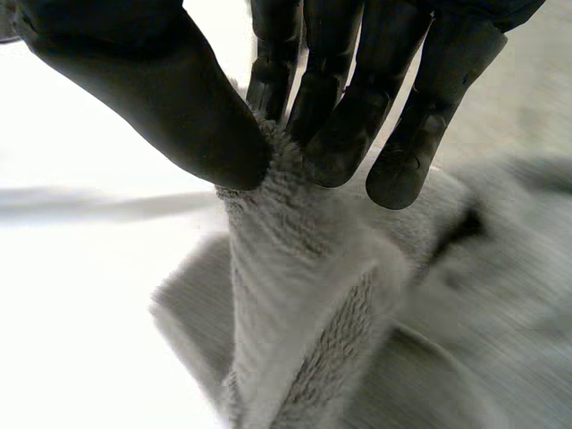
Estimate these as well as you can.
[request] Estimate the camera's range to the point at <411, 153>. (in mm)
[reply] ~115 millimetres
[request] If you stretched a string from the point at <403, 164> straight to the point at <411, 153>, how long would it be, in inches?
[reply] ~0.2 inches
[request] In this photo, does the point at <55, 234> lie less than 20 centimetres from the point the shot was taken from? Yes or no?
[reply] No
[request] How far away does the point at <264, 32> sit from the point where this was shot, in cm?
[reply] ~13.6 centimetres
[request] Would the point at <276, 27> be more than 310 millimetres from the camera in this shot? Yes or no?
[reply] No
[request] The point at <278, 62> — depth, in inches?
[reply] ~5.6 inches
